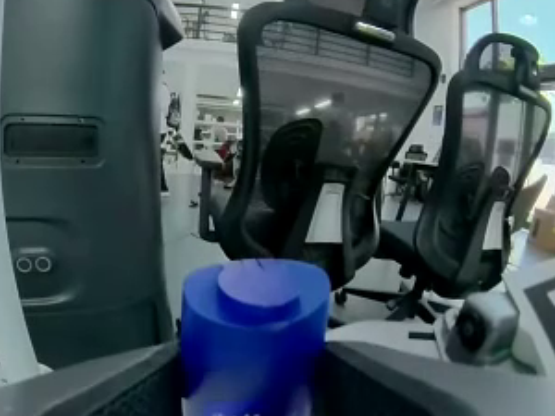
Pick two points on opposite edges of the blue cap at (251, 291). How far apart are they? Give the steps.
True size ≈ 2.3 cm
Opposite edges: (219, 291), (300, 291)
Size in pixels = 300 - 219 = 81 px
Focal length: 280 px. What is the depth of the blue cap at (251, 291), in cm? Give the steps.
Depth = focal length × true size / size in pixels = 280 × 2.3 / 81 = 8.0 cm
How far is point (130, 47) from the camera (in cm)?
33.5
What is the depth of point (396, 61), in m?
0.546
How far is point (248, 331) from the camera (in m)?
0.070
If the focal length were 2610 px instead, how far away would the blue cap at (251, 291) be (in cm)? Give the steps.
Depth = focal length × true size / size in pixels = 2610 × 2.3 / 81 = 74.1 cm
